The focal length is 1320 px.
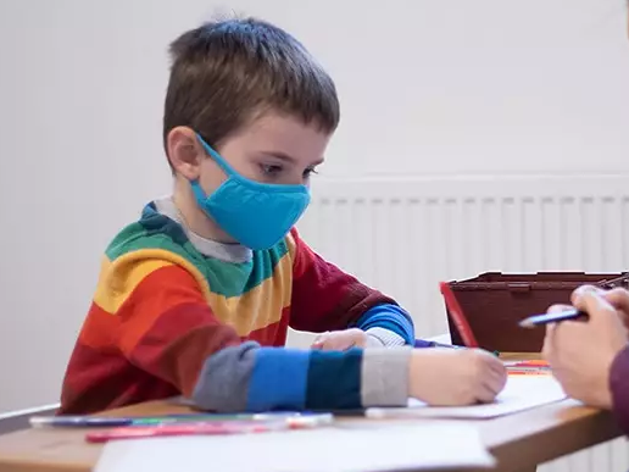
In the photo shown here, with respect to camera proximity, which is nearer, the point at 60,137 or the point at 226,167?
the point at 226,167

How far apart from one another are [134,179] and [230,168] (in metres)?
1.39

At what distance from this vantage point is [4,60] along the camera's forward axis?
2784 mm

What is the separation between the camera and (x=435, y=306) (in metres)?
2.24

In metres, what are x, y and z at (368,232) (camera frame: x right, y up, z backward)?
(0.09, 0.01, -2.29)

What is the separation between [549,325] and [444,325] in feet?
4.13

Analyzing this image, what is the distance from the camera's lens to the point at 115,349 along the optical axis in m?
1.16

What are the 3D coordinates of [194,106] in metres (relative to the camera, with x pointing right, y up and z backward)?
(-0.12, 0.13, -1.31)

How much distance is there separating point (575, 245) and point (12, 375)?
1.30m

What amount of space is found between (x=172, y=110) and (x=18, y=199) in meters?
1.51

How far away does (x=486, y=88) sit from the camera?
229cm

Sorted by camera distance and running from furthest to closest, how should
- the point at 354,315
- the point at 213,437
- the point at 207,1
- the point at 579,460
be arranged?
the point at 207,1 > the point at 579,460 > the point at 354,315 > the point at 213,437

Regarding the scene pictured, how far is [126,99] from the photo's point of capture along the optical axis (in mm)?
2630

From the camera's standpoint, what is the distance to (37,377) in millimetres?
2787

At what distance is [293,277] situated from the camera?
145 centimetres

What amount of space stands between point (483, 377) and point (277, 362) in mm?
154

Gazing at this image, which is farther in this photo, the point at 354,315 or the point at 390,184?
the point at 390,184

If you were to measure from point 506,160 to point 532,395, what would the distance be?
1.29 m

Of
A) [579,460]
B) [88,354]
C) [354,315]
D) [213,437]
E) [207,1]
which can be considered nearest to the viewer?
[213,437]

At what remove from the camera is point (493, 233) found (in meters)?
2.18

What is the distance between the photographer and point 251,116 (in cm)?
129

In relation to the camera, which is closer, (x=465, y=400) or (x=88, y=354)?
(x=465, y=400)

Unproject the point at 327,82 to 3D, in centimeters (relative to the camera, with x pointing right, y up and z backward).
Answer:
(1, 16, -134)
